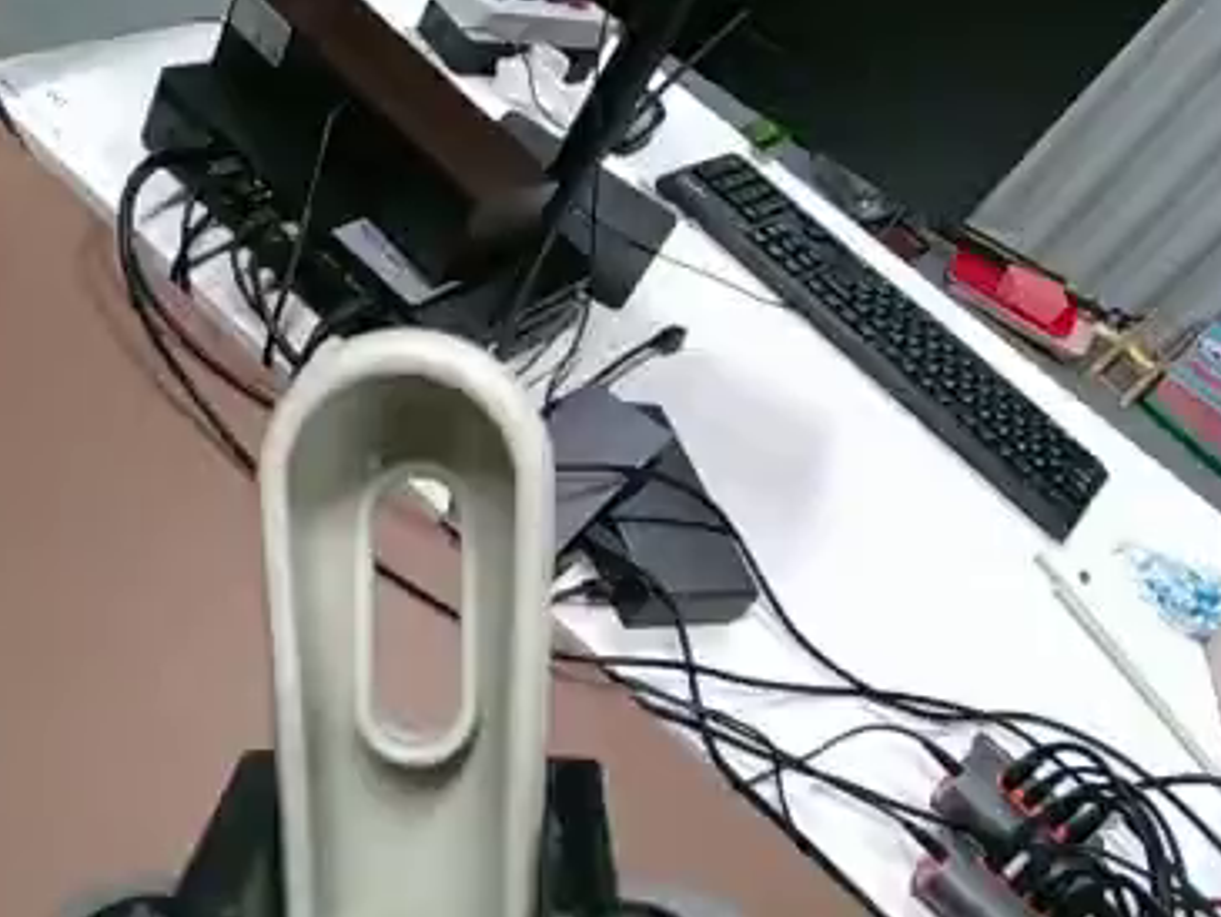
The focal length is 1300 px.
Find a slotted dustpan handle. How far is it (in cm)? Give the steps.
Position in the image: (409, 824)
Opposite edges: (279, 761), (543, 761)
Apparent size = 543 - 279 = 264 px
True size ≈ 2.8 cm
Distance = focal length * true size / apparent size = 1300 * 2.8 / 264 = 13.8 cm
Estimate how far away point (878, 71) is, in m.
0.901
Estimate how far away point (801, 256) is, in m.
1.111
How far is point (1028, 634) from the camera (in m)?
0.902
